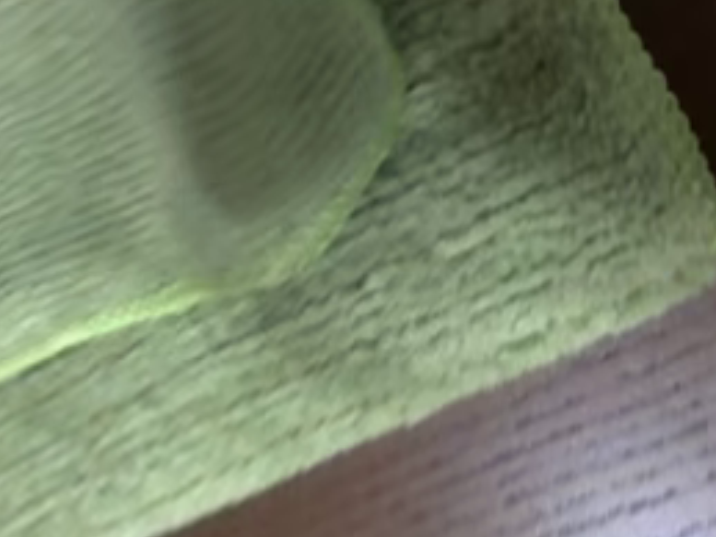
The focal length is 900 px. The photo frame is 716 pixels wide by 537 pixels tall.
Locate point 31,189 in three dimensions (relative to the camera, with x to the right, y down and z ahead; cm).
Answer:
(-5.0, -1.2, 14.4)

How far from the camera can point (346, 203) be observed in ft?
0.424

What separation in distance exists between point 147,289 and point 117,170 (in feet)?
0.066

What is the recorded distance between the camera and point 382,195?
127mm

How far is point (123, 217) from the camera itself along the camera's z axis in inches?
5.56

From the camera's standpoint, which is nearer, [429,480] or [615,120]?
[615,120]

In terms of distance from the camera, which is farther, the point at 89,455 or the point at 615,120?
the point at 89,455

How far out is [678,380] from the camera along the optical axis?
0.122 metres

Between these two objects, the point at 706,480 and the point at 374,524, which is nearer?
the point at 706,480

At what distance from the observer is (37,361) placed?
0.529 ft

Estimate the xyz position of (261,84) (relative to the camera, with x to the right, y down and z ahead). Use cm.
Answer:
(-1.3, -2.5, 12.5)

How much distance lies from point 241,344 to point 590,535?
0.062 meters

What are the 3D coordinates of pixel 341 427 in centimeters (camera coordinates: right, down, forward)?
(-0.2, 2.5, 14.1)

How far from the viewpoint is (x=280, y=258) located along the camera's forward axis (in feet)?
0.443

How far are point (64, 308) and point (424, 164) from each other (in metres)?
0.068

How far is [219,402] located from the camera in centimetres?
14.7

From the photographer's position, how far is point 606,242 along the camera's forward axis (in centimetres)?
11.9

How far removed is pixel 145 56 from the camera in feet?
0.414

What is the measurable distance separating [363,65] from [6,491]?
108mm

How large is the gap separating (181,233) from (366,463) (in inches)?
1.88

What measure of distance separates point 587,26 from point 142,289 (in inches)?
3.12
